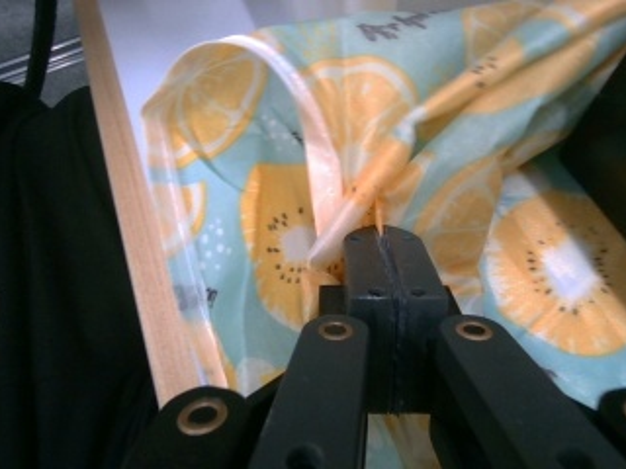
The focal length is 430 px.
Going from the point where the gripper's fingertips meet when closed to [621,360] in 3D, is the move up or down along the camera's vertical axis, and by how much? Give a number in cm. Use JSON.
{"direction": "down", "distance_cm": 2.4}

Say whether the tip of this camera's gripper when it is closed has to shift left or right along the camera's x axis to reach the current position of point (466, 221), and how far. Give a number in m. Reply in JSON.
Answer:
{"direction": "right", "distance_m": 0.020}

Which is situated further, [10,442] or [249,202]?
[10,442]

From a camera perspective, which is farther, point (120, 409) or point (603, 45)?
point (120, 409)

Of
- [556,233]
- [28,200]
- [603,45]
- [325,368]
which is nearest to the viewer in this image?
[325,368]

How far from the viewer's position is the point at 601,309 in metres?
0.11

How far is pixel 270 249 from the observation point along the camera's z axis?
0.354 ft

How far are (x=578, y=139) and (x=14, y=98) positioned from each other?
316 millimetres

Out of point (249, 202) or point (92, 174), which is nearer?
point (249, 202)

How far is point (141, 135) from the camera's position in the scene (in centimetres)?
15.7

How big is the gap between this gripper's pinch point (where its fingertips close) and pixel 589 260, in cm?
6.2

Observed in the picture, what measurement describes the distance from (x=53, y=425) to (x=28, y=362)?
3.0cm

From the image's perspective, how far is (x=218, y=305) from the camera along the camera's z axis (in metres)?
0.12

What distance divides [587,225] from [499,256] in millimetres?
32

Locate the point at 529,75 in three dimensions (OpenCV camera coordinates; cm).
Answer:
(5.6, -4.1, 10.6)

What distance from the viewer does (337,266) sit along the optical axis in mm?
98

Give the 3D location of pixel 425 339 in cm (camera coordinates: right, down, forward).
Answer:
(2.0, 1.9, 7.6)

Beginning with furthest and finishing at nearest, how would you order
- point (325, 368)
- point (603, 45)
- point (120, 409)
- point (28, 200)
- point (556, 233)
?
1. point (28, 200)
2. point (120, 409)
3. point (556, 233)
4. point (603, 45)
5. point (325, 368)

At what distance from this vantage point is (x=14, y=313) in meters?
0.20

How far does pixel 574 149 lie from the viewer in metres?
0.12

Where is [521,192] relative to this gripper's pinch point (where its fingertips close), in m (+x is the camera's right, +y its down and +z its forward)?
(0.049, -0.022, 0.018)

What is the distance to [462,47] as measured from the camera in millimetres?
113

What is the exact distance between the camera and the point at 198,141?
0.12 metres

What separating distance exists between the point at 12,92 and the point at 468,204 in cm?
30.5

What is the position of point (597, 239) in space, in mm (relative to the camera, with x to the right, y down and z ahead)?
(82, 1, 116)

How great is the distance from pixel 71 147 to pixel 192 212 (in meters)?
0.17
